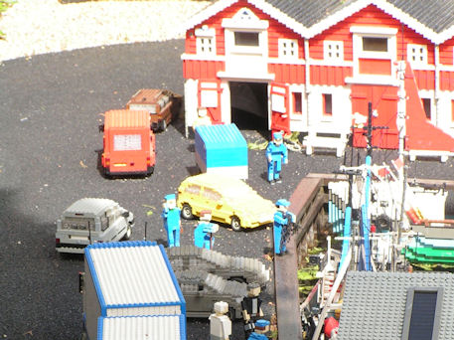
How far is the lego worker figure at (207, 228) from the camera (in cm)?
577.2
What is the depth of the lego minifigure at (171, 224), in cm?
587.1
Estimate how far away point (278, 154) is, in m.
6.23
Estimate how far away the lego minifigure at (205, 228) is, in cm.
577.2
